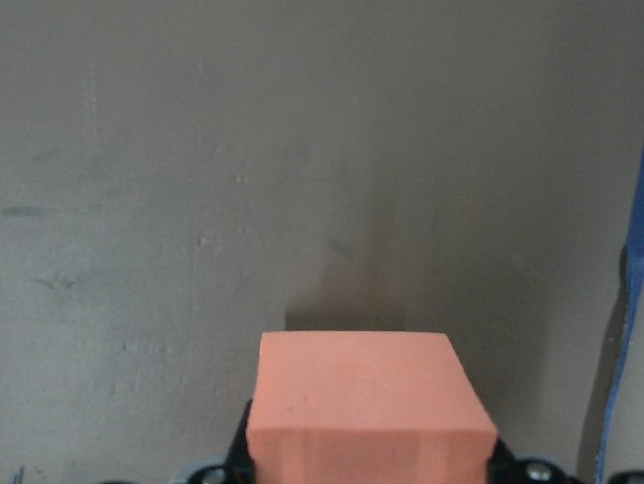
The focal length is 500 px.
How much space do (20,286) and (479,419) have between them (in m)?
0.158

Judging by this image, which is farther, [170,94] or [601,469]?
[601,469]

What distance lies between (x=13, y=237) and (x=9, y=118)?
4.0 centimetres

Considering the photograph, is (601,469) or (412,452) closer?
(412,452)

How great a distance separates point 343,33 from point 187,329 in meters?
0.116

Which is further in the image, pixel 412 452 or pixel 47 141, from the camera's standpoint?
pixel 47 141

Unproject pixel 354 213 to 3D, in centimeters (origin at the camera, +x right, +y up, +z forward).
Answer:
(1.1, 1.0, 17.4)

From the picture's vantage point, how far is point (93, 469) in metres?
0.190

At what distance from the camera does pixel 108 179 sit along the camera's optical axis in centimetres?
16.9

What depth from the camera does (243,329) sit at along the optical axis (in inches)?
7.13

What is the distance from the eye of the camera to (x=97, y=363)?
0.182 m

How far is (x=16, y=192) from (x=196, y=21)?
0.276 feet

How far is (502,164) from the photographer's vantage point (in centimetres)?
17.3

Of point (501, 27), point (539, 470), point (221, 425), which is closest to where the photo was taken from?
point (539, 470)

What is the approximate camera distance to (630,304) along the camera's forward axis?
0.184 meters

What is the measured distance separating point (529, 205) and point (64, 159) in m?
0.161

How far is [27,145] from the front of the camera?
0.546 feet

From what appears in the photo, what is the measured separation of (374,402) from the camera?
0.418ft

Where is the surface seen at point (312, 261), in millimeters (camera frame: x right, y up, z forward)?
(-3, -7, 177)

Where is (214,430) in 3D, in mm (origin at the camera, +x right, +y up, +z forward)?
(-41, -72, 188)

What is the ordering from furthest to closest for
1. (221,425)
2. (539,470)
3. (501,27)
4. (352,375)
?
(221,425), (501,27), (352,375), (539,470)

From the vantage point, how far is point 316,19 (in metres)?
0.162
